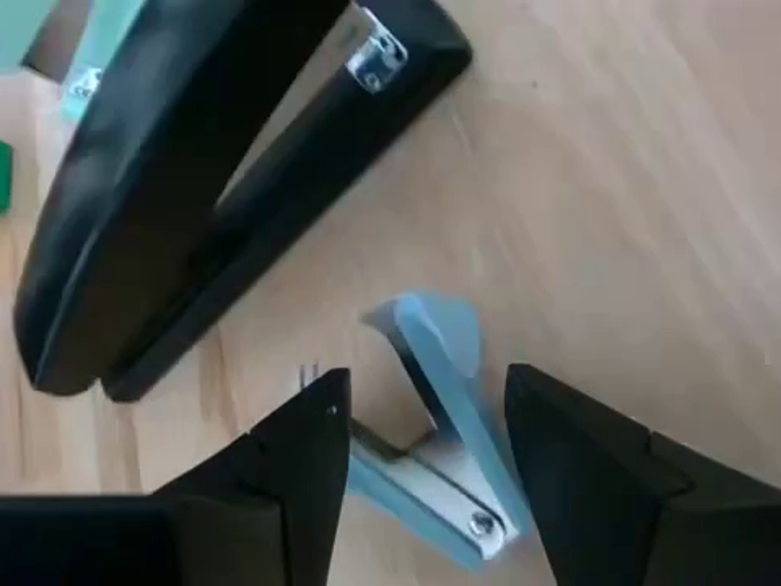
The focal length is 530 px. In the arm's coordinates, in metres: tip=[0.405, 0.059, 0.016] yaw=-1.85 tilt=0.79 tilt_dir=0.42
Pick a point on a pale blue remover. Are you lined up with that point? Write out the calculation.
Pale blue remover: pixel (440, 414)
Spot straight below the gripper: (426, 386)
Gap right in the picture ≈ 0.005 m
Gap up in the picture ≈ -0.006 m
Picture right, in the arm's axes = (cos(yaw), sin(yaw)) = (cos(-1.85), sin(-1.85)) = (-0.276, -0.961)
Picture up, in the arm's axes = (-sin(yaw), cos(yaw)) = (0.961, -0.276)
Move = gap right × picture right + gap up × picture up = 0.005 × (-0.276, -0.961) + (-0.006) × (0.961, -0.276) = (-0.007, -0.003) m
Target = tip + move = (0.405, 0.059) + (-0.007, -0.003) = (0.398, 0.056) m
Length of the move = √((-0.007)² + (-0.003)²) = 0.008 m
Lined up (within 0.02 m)? 0.008 < 0.02, so yes
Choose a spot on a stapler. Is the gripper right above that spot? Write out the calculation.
Stapler: pixel (213, 188)
Spot straight below the gripper: (426, 386)
Gap right in the picture ≈ -0.042 m
Gap up in the picture ≈ 0.045 m
Picture right, in the arm's axes = (cos(yaw), sin(yaw)) = (cos(-1.85), sin(-1.85)) = (-0.276, -0.961)
Picture up, in the arm's axes = (-sin(yaw), cos(yaw)) = (0.961, -0.276)
Move = gap right × picture right + gap up × picture up = -0.042 × (-0.276, -0.961) + 0.045 × (0.961, -0.276) = (0.055, 0.028) m
Target = tip + move = (0.405, 0.059) + (0.055, 0.028) = (0.460, 0.087) m
Length of the move = √(0.055² + 0.028²) = 0.062 m
Lined up (within 0.02 m)? 0.062 ≥ 0.02, so no
